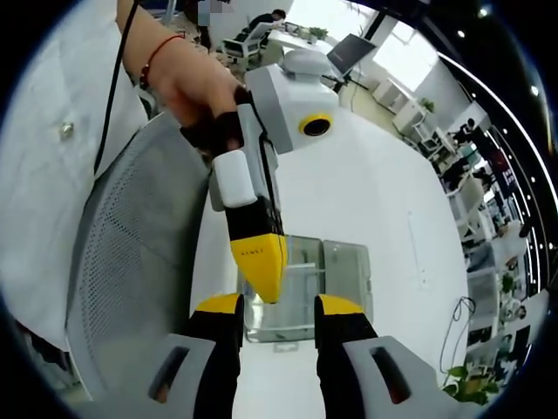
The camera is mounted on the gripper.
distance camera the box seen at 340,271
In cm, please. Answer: The box seen at 340,271 sits about 30.6 centimeters away.
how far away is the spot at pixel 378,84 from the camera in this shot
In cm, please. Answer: About 340.4 centimeters.
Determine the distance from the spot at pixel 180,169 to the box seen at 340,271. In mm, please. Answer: Somewhere around 319 millimeters.
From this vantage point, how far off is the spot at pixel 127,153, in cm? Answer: About 15.0 centimeters from the camera.
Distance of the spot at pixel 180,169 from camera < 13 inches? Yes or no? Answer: yes
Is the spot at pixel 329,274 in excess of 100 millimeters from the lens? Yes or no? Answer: yes
